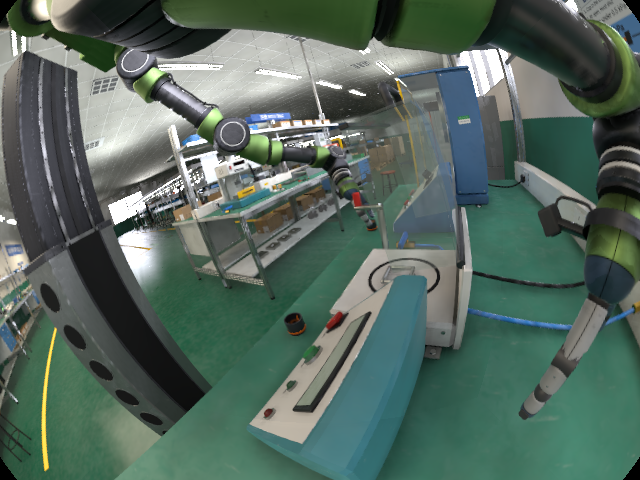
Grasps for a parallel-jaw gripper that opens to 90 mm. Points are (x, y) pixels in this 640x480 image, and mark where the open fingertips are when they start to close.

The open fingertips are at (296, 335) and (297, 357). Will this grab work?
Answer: No

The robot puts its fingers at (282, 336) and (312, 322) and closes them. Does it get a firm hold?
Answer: Yes

